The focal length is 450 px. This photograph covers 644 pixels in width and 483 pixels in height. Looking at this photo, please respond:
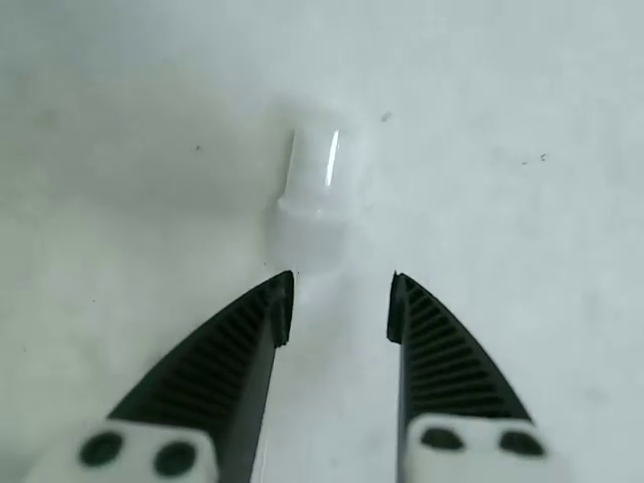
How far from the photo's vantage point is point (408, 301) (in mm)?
119

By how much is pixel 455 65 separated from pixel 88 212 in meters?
0.12

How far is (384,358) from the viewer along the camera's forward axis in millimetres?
168

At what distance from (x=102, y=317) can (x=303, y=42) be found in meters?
0.12

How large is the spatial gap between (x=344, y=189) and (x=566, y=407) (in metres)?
0.12

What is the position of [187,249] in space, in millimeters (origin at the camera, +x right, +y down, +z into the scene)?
(-49, 2, 156)

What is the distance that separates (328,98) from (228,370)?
0.08 meters

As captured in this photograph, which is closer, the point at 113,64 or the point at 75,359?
the point at 113,64

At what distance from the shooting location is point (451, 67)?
12.7cm

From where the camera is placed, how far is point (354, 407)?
179 millimetres

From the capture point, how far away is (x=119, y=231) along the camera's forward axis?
155 mm

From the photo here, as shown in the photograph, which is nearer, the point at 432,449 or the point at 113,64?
the point at 432,449

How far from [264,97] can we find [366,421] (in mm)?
128

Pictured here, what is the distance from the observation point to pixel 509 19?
121 mm

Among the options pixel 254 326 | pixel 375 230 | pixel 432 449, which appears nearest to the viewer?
pixel 432 449

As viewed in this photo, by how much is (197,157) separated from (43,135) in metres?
0.05

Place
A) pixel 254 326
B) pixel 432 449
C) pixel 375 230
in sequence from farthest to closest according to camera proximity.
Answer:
pixel 375 230 → pixel 254 326 → pixel 432 449

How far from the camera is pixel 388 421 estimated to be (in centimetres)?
18.1

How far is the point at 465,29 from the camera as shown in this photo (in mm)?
123

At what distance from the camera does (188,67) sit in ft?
0.43

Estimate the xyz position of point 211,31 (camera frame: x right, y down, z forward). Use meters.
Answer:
(-0.034, -0.059, 0.127)

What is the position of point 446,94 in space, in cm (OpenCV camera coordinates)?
(3.3, -4.2, 12.9)

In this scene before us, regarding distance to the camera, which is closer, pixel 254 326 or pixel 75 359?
pixel 254 326
